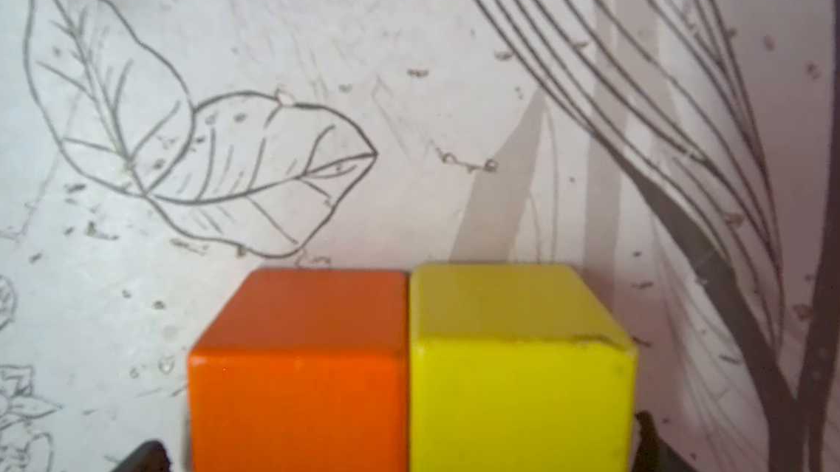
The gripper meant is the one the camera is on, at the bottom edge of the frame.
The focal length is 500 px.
From the fingertips, the distance to the yellow block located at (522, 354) comes to two inches.
To reach the orange brick located at (301, 354), the hand has to go left.
